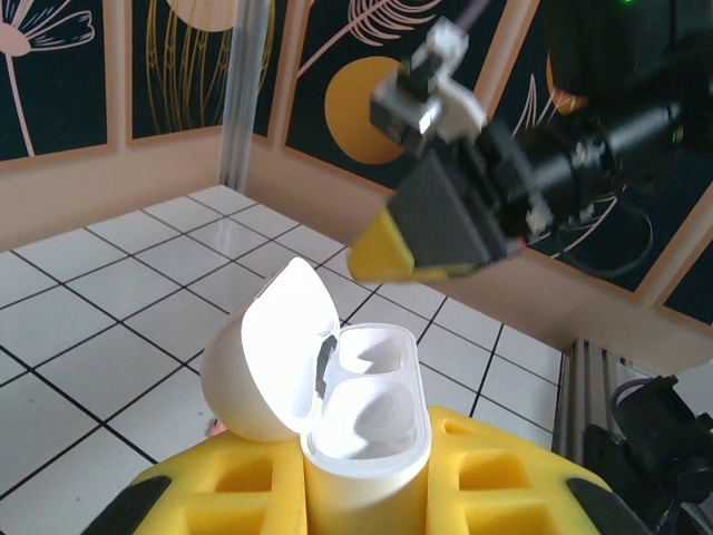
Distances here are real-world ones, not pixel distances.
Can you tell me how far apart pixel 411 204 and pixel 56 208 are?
0.599 m

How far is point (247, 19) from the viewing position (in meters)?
0.763

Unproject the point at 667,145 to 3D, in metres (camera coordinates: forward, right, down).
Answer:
(0.239, 0.172, -0.068)

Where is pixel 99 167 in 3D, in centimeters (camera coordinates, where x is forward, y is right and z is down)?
(64.5, -37.6, -15.1)

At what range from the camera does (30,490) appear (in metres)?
0.340

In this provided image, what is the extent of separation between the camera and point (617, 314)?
0.704 m

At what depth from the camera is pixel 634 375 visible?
690 millimetres

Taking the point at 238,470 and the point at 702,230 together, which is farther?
the point at 702,230

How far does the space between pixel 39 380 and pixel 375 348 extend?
450 millimetres

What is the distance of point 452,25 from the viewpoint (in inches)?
25.74

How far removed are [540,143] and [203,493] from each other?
0.786 feet

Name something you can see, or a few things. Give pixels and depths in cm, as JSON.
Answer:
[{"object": "open case", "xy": [362, 429], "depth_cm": 7.5}]

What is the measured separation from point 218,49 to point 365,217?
0.390m

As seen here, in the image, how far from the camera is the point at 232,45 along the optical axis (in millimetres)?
778

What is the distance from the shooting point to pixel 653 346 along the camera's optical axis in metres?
0.699

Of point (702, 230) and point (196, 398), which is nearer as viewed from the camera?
point (196, 398)

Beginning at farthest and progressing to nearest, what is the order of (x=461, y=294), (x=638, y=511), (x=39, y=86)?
(x=461, y=294), (x=39, y=86), (x=638, y=511)

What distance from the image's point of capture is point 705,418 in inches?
14.80
